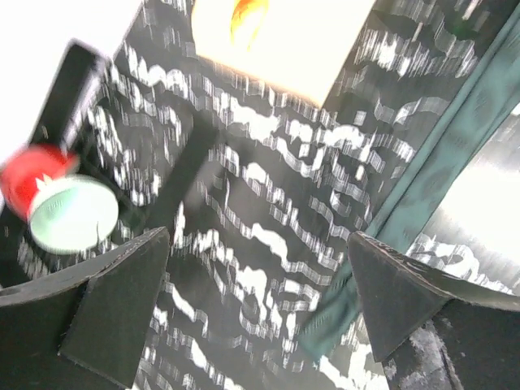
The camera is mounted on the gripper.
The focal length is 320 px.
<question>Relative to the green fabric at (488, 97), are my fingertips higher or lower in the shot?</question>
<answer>lower</answer>
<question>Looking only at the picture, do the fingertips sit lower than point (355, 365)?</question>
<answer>no</answer>
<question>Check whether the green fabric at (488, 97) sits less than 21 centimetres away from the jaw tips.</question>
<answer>no</answer>
